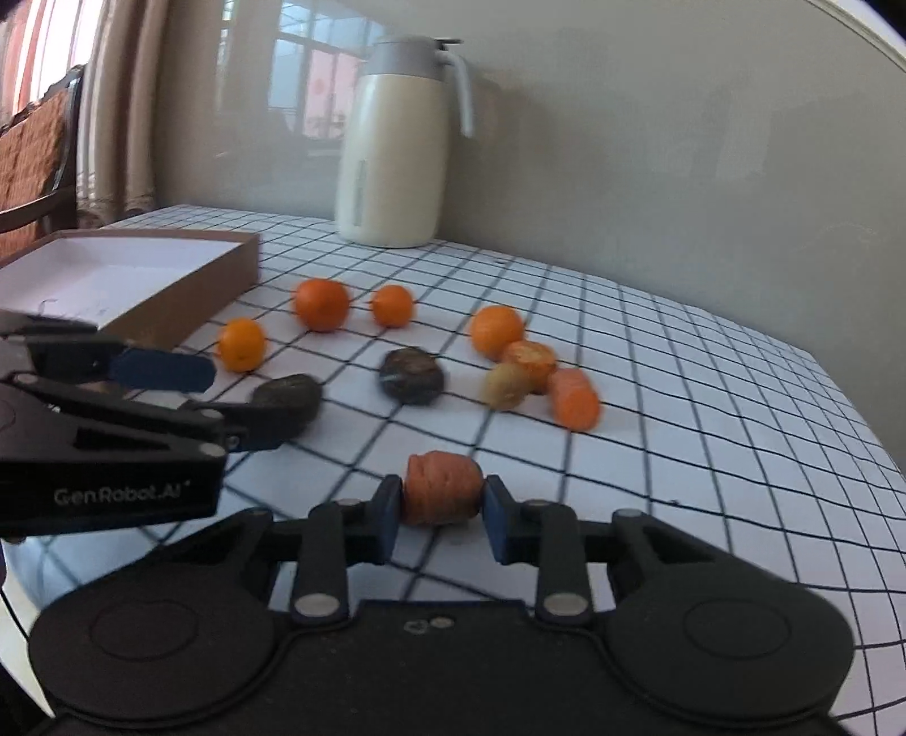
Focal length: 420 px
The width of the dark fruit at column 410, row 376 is 1.5 inches.
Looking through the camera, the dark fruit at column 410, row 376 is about 9.0 inches away.
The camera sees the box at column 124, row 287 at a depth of 12.5 inches.
